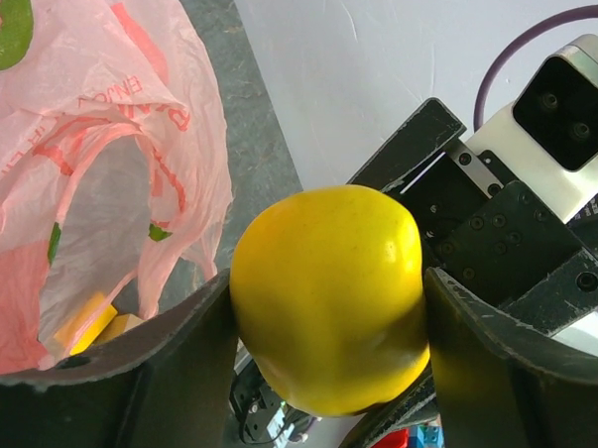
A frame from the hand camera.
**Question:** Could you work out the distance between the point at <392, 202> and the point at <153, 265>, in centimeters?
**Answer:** They're about 27.6 cm apart.

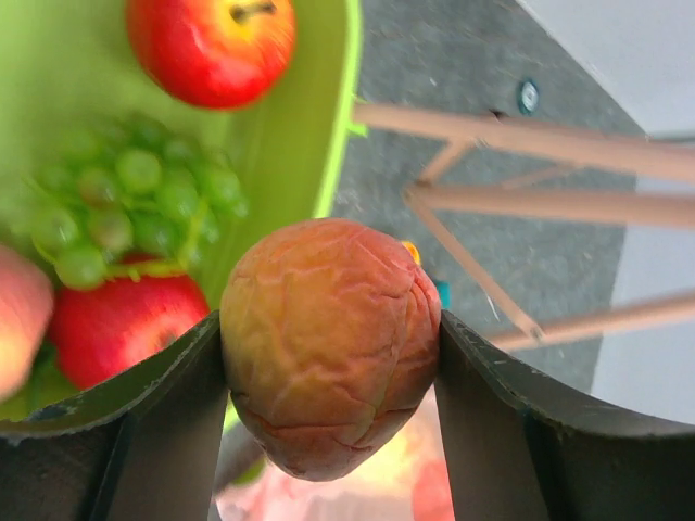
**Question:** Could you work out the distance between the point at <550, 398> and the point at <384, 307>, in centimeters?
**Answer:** They're about 4.3 cm apart.

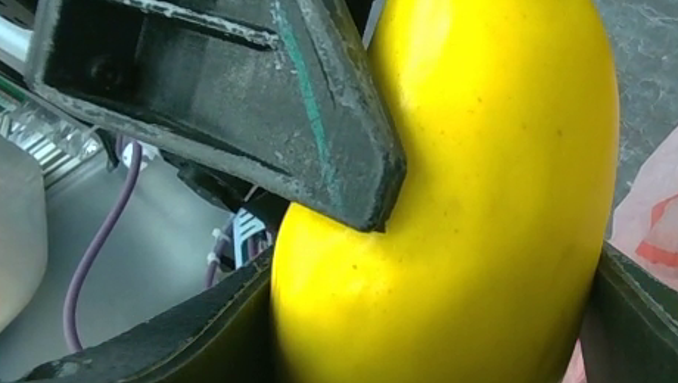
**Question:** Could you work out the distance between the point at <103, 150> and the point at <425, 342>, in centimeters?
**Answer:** They're about 82.7 cm apart.

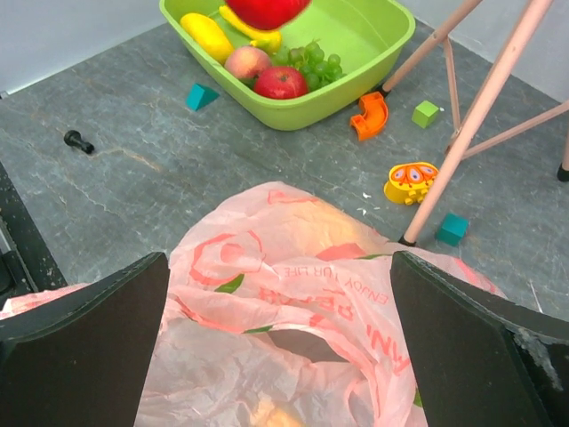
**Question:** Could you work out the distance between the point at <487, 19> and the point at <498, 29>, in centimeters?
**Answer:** They're about 2.4 cm apart.

